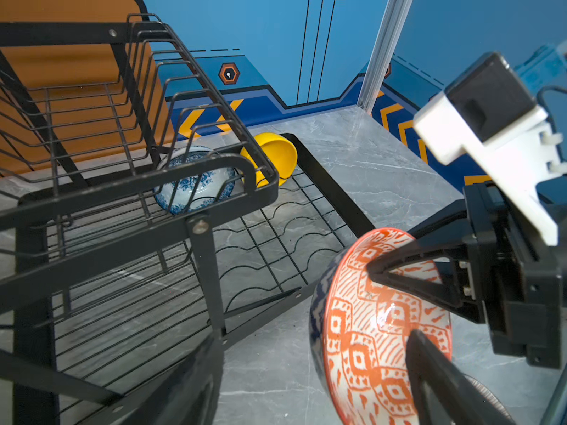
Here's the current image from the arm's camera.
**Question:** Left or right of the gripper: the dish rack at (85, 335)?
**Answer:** Should be left.

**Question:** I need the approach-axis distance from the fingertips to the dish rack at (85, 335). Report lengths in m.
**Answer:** The dish rack at (85, 335): 0.133 m.

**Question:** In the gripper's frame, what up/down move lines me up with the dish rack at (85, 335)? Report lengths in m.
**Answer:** Go 0.168 m down.

